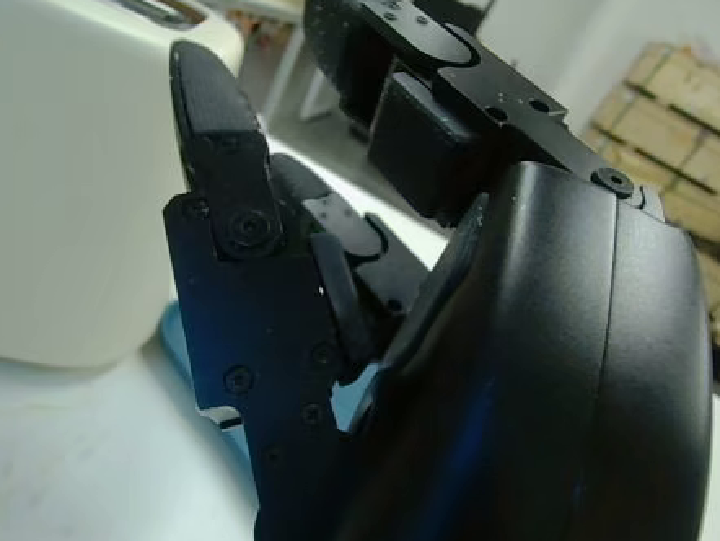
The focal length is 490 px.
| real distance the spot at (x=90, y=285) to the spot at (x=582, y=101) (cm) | 363.5 |
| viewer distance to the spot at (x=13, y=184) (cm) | 17.1 |
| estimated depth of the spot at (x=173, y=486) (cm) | 21.1 |
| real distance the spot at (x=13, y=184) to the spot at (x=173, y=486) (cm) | 13.6 |
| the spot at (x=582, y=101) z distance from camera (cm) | 326.8 |
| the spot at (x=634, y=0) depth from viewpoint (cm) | 301.1 |
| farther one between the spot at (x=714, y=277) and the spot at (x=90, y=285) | spot at (x=714, y=277) |
